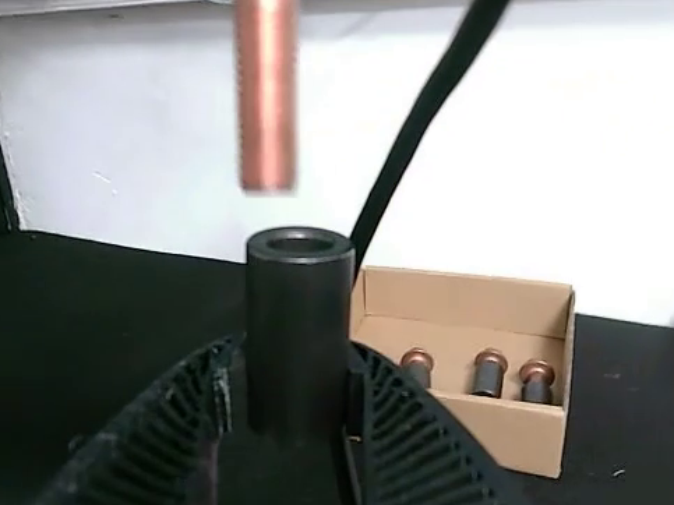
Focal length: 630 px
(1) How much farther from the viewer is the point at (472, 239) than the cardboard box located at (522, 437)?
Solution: about 7.4 in
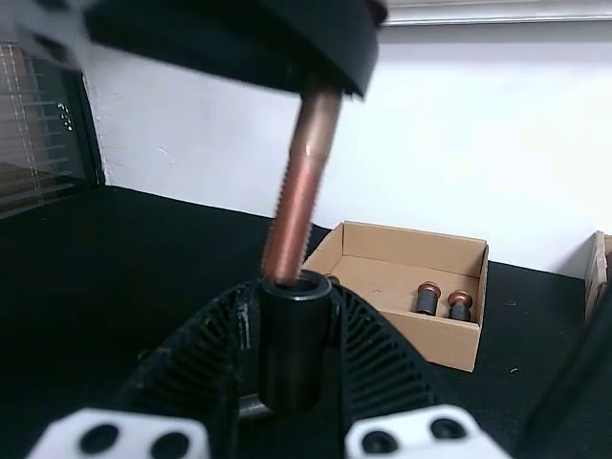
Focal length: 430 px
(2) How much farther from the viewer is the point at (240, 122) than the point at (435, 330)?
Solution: about 10.0 in
